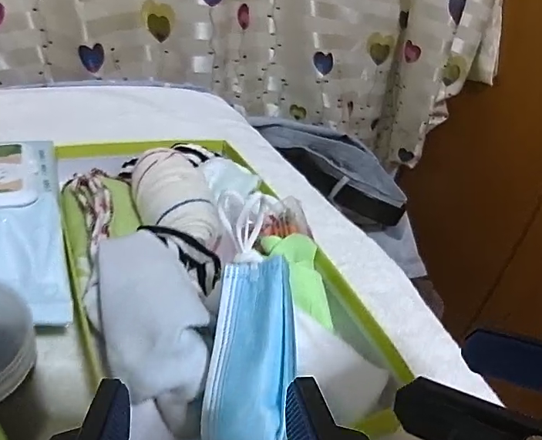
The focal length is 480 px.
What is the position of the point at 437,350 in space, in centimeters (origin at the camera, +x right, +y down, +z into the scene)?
(11.4, 8.4, 29.9)

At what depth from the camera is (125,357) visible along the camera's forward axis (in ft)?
0.629

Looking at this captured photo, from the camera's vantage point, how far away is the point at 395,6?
89.0cm

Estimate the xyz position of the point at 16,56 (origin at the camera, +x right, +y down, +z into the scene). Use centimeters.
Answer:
(-39.0, -27.0, 64.4)

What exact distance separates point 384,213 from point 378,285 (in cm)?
39.8

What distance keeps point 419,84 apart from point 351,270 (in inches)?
28.65

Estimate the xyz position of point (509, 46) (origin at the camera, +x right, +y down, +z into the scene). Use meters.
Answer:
(0.508, -0.370, 0.867)

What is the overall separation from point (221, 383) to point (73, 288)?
0.097 m

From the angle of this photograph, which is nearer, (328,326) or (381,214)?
(328,326)

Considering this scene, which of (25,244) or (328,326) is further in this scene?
(328,326)

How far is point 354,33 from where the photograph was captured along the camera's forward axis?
0.890 m

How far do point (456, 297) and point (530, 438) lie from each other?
41.37 inches

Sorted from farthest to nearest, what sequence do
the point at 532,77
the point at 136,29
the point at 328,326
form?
the point at 532,77, the point at 136,29, the point at 328,326

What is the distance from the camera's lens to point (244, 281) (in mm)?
207

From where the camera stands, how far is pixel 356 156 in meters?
0.836

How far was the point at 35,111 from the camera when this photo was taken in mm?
457

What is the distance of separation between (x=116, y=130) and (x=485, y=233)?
0.826m

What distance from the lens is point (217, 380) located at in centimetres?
18.1

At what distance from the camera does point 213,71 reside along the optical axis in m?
0.793

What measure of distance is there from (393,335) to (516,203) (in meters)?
0.751

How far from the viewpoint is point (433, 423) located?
0.126 meters

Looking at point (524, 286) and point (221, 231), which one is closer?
point (221, 231)

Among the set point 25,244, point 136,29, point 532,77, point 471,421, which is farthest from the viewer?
point 532,77
